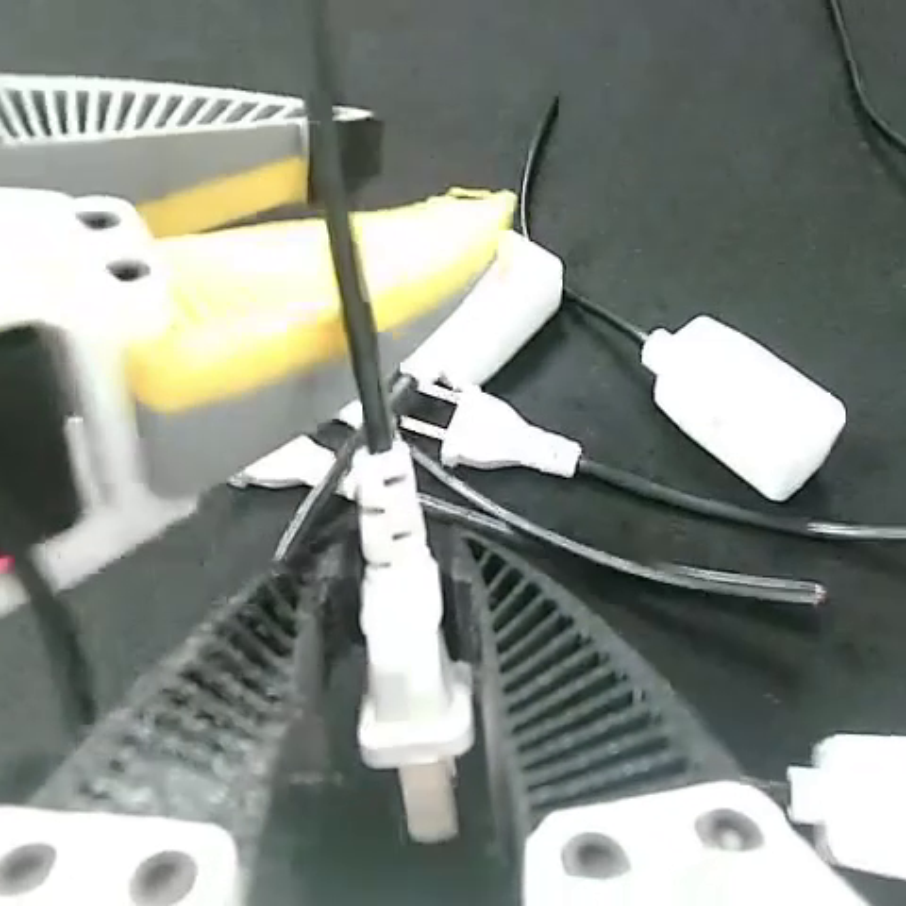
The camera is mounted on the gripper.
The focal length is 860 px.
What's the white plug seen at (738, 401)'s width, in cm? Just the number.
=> 3.1
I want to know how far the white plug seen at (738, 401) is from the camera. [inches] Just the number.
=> 8.8
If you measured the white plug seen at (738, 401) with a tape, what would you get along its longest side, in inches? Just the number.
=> 2.3
